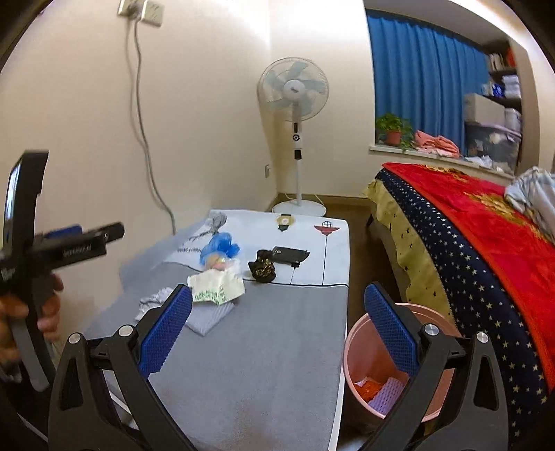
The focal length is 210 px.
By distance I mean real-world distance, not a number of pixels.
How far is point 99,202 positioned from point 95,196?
17 millimetres

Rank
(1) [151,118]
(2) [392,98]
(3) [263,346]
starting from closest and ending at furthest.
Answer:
(3) [263,346], (1) [151,118], (2) [392,98]

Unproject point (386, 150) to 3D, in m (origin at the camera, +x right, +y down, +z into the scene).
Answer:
(0.843, -0.600, 1.415)

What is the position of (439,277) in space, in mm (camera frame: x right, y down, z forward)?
(366, 112, 371)

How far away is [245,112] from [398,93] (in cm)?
176.0

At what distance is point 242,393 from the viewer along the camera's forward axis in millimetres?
222

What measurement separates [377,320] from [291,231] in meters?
0.538

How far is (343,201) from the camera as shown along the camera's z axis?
5.503 feet

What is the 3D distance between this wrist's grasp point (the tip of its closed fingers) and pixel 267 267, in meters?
0.324

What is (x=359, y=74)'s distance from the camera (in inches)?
47.19

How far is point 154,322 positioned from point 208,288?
1.079ft

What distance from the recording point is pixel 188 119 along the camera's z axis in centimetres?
57.1

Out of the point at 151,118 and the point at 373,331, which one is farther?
the point at 151,118

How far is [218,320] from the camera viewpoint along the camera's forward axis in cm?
34.5

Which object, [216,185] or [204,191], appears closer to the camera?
[204,191]

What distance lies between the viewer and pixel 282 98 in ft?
3.717

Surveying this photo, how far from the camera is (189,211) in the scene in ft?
2.110

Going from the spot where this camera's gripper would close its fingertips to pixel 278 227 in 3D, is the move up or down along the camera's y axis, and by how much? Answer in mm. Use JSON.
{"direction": "up", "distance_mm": 39}

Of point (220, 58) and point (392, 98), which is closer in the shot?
point (220, 58)

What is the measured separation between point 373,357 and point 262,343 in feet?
0.988

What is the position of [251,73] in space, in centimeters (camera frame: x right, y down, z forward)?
(-15.1, -88.7, 98.2)

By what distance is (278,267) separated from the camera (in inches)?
19.08

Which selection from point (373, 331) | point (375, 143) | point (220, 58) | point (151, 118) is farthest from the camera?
point (375, 143)

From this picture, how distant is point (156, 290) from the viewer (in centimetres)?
40.9

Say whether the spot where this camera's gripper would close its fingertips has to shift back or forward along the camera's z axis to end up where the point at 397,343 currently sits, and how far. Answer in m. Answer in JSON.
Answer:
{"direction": "back", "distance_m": 0.060}

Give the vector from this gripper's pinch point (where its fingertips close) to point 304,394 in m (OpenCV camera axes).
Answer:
(0.035, 0.184, 0.088)

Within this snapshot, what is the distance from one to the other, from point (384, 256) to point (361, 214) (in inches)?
20.79
